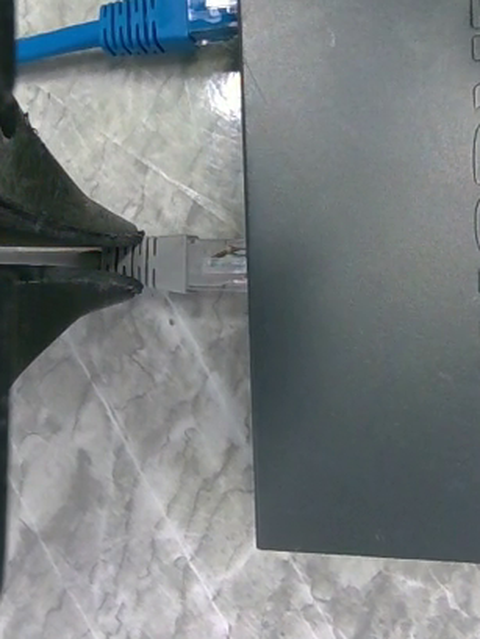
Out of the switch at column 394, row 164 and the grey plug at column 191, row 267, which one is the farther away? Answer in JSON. {"estimate": "grey plug"}
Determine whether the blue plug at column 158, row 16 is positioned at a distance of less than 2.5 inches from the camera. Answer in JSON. {"estimate": false}
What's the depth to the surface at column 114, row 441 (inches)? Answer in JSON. {"estimate_in": 6.3}
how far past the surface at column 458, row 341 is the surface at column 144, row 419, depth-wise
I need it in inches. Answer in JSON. {"estimate_in": 1.4}
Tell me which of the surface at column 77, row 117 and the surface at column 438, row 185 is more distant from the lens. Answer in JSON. {"estimate": "surface at column 77, row 117"}
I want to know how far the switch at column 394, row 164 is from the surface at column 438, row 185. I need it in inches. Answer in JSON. {"estimate_in": 0.4}
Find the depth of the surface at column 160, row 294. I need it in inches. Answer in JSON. {"estimate_in": 6.1}
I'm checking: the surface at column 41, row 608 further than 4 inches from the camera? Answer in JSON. {"estimate": true}
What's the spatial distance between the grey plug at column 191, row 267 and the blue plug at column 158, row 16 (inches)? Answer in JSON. {"estimate_in": 2.3}
